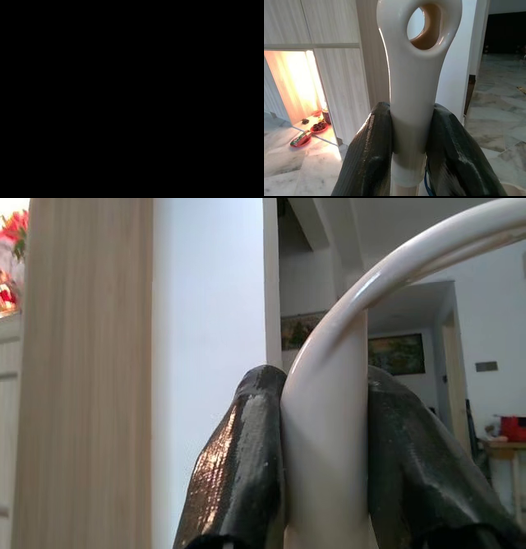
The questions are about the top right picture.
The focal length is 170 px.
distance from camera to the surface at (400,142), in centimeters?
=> About 8.3 cm
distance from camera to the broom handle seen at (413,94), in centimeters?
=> About 6.8 cm
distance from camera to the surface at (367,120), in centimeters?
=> About 7.7 cm
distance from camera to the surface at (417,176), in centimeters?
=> About 10.1 cm
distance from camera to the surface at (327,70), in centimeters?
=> About 101.5 cm
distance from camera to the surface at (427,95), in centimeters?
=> About 7.1 cm
